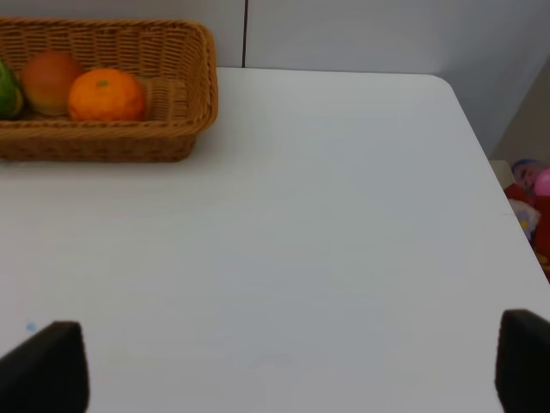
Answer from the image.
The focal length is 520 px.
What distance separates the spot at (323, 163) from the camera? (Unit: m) 0.562 meters
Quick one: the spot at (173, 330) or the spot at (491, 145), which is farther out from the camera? The spot at (491, 145)
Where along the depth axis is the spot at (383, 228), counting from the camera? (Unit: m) 0.505 meters
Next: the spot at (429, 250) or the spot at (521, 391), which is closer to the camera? The spot at (521, 391)
